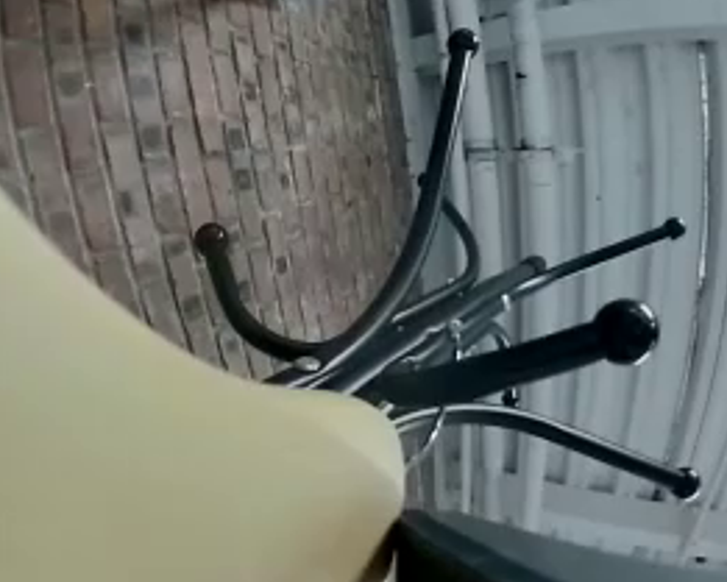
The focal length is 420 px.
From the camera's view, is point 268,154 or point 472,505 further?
point 472,505

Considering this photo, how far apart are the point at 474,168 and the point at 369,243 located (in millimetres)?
393

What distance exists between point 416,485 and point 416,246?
5.084ft

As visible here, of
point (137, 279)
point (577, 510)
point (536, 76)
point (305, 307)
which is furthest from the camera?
point (577, 510)

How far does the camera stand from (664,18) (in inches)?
38.76

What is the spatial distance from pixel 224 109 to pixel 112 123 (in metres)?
0.228

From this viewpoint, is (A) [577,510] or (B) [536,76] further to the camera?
(A) [577,510]

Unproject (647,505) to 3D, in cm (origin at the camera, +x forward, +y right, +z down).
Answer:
(158.4, 129.0, 94.7)

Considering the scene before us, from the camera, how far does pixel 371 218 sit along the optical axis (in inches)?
46.26

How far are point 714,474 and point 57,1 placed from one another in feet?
7.964

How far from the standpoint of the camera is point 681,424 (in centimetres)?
147.2

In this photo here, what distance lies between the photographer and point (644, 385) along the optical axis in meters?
1.516

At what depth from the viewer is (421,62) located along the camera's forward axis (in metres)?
1.380

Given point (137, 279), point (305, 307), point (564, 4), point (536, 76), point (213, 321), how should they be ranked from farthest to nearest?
point (564, 4), point (536, 76), point (305, 307), point (213, 321), point (137, 279)

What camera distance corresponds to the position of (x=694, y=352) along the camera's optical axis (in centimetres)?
139.5

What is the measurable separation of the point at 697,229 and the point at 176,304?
5.324 feet

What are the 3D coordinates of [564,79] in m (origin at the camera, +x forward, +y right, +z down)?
(1.356, 0.719, -0.755)

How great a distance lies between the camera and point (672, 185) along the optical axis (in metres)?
1.282

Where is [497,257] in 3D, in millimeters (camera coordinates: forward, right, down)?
(1270, 411, -104)

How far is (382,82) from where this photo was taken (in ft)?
3.968

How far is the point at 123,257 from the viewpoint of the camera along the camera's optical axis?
571mm

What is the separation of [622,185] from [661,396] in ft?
2.795

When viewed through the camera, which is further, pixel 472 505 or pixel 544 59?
pixel 472 505
